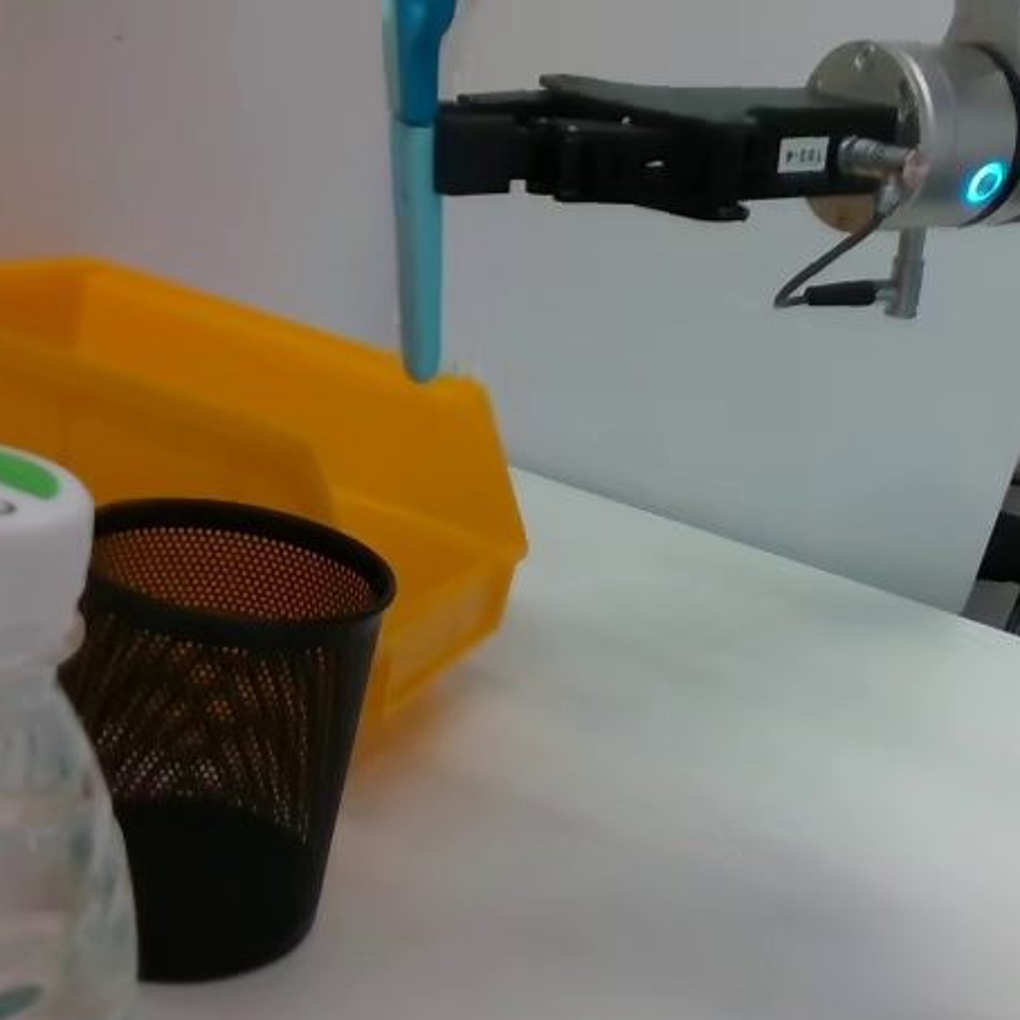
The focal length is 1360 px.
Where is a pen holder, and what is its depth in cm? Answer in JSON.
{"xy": [232, 744], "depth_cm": 33.8}
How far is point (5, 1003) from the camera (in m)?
0.167
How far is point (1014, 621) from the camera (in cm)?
227.4
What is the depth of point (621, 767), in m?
0.528
